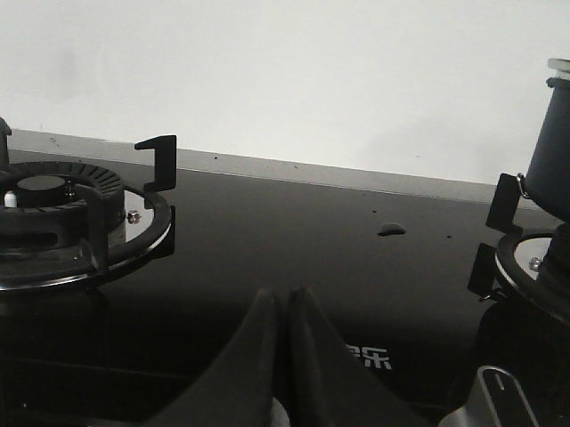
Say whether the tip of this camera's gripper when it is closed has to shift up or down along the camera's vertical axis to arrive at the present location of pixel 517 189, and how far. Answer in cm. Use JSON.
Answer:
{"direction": "up", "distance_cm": 3.8}

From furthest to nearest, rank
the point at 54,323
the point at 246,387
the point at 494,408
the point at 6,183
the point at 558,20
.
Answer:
the point at 558,20 > the point at 6,183 > the point at 54,323 > the point at 494,408 > the point at 246,387

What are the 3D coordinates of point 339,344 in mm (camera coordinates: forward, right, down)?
(87, 11, 29)

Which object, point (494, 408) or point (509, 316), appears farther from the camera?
point (509, 316)

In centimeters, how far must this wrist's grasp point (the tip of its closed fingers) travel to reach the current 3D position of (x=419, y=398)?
13.3

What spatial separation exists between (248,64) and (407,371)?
0.407m

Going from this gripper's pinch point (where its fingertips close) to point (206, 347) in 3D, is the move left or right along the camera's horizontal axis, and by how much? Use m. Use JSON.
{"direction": "left", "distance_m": 0.041}

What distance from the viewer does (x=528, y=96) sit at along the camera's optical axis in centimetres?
53.4

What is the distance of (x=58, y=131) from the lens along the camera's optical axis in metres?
0.568

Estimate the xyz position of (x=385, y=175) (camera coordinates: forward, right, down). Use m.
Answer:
(0.561, 0.127, -0.026)

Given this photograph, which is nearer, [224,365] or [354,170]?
[224,365]

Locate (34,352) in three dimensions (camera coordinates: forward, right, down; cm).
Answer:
(21.8, -12.4, 7.7)

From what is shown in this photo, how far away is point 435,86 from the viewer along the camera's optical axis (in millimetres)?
534

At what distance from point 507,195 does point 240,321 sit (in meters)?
0.251

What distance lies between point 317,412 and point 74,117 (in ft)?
1.893

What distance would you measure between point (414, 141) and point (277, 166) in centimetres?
17.8

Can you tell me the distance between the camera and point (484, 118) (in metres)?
0.545

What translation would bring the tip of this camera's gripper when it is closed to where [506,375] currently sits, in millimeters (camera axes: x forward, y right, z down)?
(55, 86, 37)

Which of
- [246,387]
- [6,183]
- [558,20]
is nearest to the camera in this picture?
[246,387]

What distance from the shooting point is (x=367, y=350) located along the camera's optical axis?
0.789 feet

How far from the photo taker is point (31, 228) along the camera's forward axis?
0.277 metres

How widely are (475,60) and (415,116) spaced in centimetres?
9.1

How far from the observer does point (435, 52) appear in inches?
20.50

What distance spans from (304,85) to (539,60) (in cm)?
27.6

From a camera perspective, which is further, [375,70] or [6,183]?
[375,70]

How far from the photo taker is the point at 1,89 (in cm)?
54.9

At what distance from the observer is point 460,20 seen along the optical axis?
0.508 m
